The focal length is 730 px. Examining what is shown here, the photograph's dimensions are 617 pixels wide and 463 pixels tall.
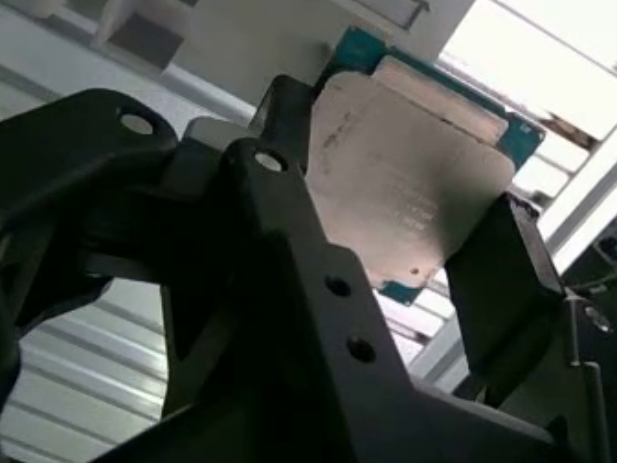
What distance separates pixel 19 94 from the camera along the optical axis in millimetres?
380

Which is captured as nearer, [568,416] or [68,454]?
[568,416]

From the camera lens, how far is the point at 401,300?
0.168 metres

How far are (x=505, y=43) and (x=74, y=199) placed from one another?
286mm

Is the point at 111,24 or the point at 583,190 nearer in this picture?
the point at 111,24

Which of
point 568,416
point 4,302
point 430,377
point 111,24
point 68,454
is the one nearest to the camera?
point 4,302

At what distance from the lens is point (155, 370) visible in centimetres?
48.9

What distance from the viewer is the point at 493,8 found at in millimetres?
330

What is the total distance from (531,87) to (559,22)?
1.34 inches

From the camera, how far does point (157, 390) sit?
19.70 inches

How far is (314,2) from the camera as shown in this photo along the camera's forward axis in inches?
13.04

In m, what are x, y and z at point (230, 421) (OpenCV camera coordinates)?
(-0.008, 0.019, 0.076)

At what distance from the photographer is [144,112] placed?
11.2 centimetres

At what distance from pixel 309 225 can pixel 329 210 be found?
0.054m

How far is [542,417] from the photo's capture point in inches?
4.09

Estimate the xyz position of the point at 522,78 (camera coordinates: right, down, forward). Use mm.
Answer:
(105, -75, 349)

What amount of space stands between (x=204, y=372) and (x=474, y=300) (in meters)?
0.067

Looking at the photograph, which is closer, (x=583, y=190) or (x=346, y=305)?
(x=346, y=305)

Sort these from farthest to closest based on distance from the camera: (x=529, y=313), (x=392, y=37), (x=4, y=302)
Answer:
(x=392, y=37) > (x=529, y=313) > (x=4, y=302)

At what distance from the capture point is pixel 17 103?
38.3cm

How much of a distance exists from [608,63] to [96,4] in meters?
0.246

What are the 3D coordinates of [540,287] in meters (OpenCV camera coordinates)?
(0.042, 0.010, 0.129)

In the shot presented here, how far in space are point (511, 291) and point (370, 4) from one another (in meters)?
0.214
